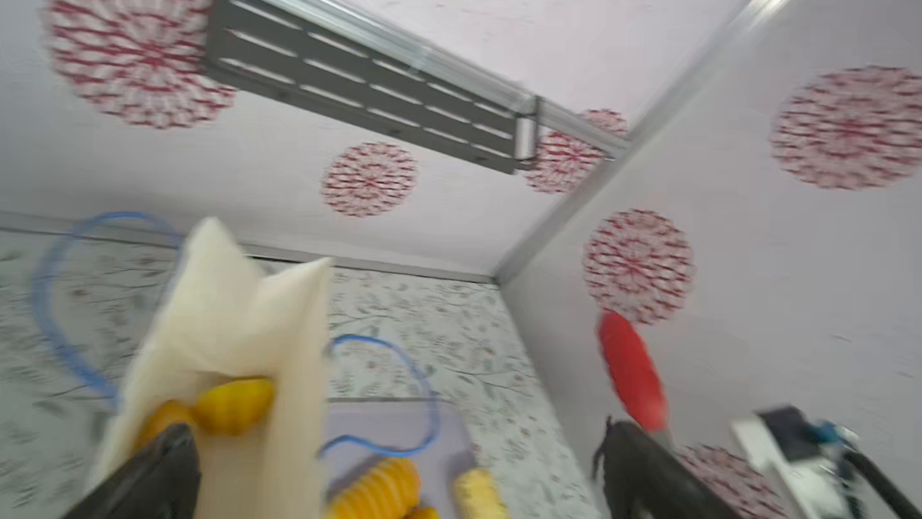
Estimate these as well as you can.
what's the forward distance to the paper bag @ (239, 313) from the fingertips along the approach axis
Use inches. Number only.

11.4

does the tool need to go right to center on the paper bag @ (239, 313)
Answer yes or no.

no

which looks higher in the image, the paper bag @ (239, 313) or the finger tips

the paper bag @ (239, 313)

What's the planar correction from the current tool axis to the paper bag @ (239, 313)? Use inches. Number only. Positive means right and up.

(-6.6, -8.1)

